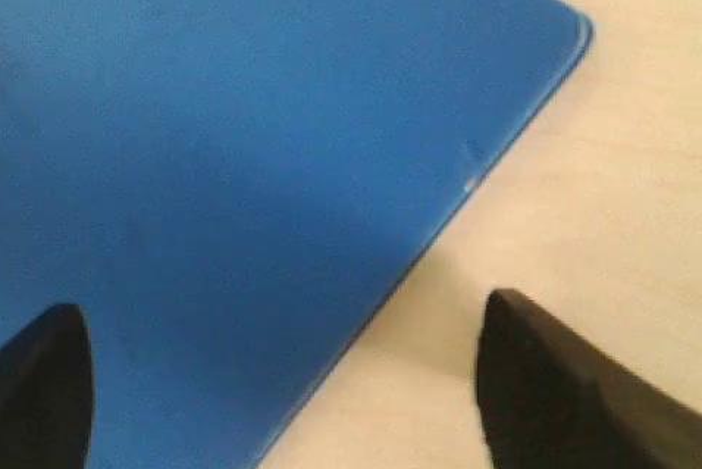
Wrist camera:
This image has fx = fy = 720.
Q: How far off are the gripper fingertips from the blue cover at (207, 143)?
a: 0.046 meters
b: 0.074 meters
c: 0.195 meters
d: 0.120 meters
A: a: 0.046 meters
